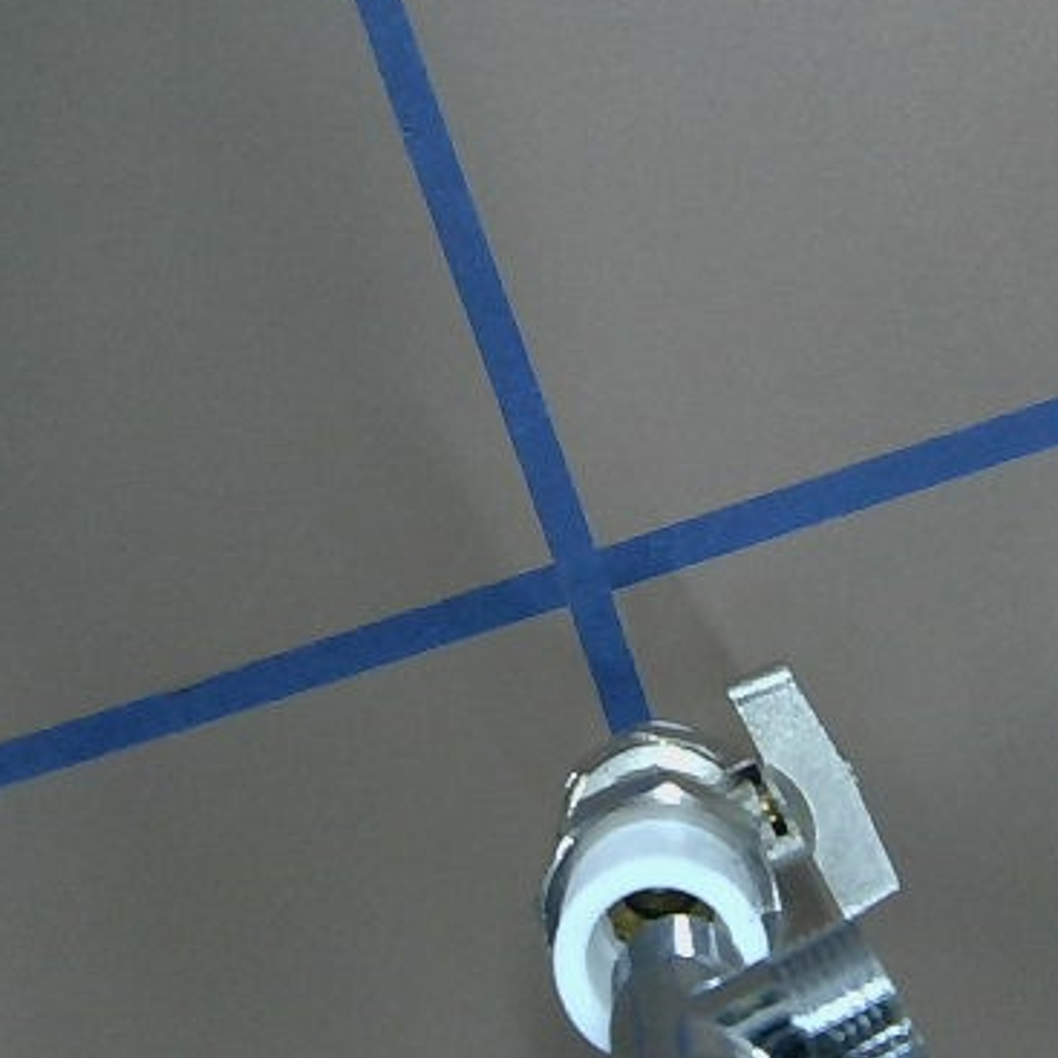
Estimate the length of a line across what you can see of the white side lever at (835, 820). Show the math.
Real size: about 4.9 cm
Endpoints: (761, 675), (878, 903)
Apparent size = sqrt((878 - 761)^2 + (903 - 675)^2) = 256 px
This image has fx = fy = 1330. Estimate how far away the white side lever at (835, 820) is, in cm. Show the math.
Distance from the camera = focal length * real size / apparent size = 1330 * 4.9 / 256 = 25.5 cm
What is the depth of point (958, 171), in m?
0.288
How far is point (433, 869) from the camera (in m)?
0.303
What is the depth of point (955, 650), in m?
0.291
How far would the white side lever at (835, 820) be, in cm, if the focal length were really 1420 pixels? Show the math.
Distance from the camera = focal length * real size / apparent size = 1420 * 4.9 / 256 = 27.2 cm
